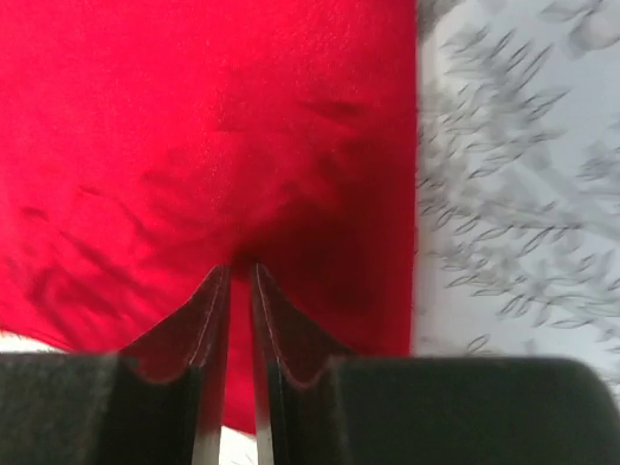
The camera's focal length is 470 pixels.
Where does the red cloth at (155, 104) sit laterally compared with the fingertips in cm? Roughly is fine.
Answer: From here, 3 cm left.
